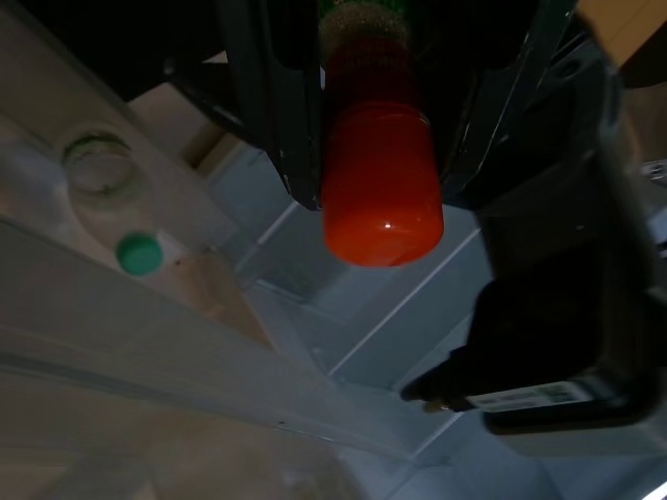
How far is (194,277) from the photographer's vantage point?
509mm

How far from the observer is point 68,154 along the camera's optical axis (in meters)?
0.333

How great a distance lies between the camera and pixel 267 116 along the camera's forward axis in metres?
0.069

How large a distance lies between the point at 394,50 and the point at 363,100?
1.6cm

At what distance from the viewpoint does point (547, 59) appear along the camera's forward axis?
62 mm

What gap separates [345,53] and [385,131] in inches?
0.94

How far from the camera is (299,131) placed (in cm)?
7.2

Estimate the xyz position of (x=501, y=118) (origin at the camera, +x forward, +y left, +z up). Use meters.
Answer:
(0.072, -0.029, 0.024)

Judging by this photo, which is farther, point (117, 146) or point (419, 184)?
point (117, 146)

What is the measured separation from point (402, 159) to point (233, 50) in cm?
3.4

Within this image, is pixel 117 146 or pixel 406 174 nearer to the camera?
pixel 406 174

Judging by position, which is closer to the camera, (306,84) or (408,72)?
(306,84)

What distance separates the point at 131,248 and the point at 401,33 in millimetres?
240

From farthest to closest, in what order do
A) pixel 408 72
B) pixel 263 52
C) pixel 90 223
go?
1. pixel 90 223
2. pixel 408 72
3. pixel 263 52

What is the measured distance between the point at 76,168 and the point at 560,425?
357mm

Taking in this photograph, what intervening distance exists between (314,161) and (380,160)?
13 mm

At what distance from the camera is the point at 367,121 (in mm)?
80

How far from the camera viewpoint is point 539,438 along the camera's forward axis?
0.106m

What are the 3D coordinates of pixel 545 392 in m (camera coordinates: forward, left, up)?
(0.100, -0.052, -0.033)

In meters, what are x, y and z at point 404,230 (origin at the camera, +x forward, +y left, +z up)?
(0.077, -0.013, 0.005)

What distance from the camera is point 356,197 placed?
7.6 centimetres

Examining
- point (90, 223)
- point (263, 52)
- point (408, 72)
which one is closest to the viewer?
point (263, 52)

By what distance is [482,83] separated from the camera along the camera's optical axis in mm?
67
